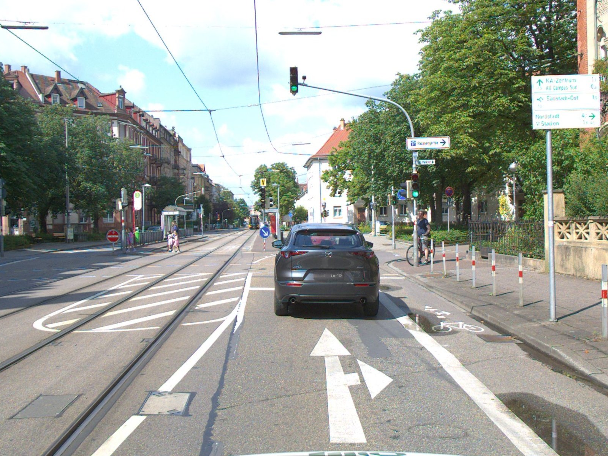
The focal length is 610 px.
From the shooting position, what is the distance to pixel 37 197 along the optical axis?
48.8 metres

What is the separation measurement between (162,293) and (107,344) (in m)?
5.62

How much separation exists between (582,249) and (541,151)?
3.26 m

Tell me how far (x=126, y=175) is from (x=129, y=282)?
162 ft

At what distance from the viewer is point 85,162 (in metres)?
58.0

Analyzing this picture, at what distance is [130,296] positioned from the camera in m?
13.1

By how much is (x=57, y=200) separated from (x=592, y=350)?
60484mm

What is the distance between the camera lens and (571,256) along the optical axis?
14849mm

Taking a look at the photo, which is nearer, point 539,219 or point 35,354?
point 35,354

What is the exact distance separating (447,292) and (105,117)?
61397 millimetres

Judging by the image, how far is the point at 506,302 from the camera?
1092 centimetres

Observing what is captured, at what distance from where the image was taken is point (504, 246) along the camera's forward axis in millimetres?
20098

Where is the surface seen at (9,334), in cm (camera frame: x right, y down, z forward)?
(-413, 143, 877)

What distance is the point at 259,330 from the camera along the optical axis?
29.5ft

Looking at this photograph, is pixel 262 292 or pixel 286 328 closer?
pixel 286 328

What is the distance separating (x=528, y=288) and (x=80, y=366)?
9.46 m

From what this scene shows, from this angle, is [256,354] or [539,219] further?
[539,219]

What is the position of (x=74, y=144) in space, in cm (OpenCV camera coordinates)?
(-2191, -764, 5940)

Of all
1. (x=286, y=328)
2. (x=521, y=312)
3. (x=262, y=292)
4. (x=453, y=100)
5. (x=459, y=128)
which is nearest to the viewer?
(x=286, y=328)

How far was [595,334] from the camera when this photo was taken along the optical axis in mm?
7760

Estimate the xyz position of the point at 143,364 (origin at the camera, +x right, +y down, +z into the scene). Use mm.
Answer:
(-1727, 1397, 6681)

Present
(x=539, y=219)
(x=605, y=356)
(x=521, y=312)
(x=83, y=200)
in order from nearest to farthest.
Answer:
(x=605, y=356), (x=521, y=312), (x=539, y=219), (x=83, y=200)

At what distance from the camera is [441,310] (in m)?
11.0
